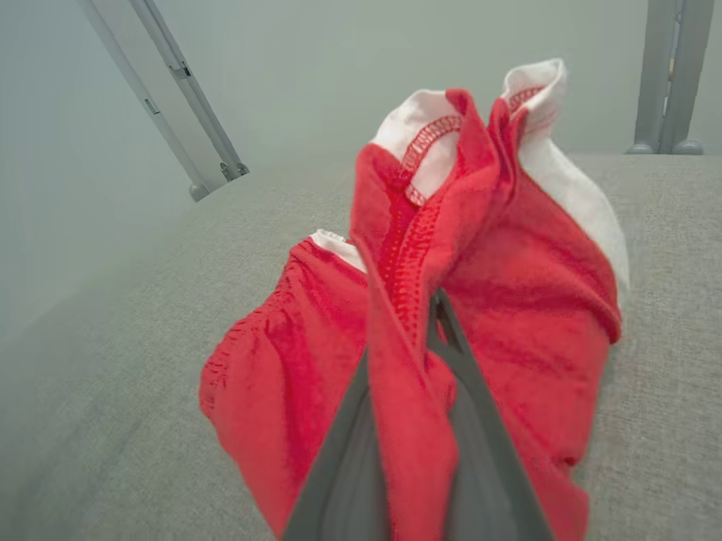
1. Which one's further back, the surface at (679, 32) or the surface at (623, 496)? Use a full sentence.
Of the two, the surface at (679, 32) and the surface at (623, 496), the farther is the surface at (679, 32).
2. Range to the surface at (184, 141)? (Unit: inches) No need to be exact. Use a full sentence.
The estimated depth of the surface at (184, 141) from the camera is 40 in.
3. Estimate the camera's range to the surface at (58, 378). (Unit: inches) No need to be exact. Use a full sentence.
Looking through the camera, the surface at (58, 378) is about 13 in away.
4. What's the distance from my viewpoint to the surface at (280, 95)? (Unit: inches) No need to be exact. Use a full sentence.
The distance from the camera to the surface at (280, 95) is 34 in.
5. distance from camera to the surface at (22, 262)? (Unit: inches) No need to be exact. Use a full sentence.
As far as I can tell, the surface at (22, 262) is 30 in from the camera.
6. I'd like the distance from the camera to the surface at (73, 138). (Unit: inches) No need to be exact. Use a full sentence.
The depth of the surface at (73, 138) is 32 in.
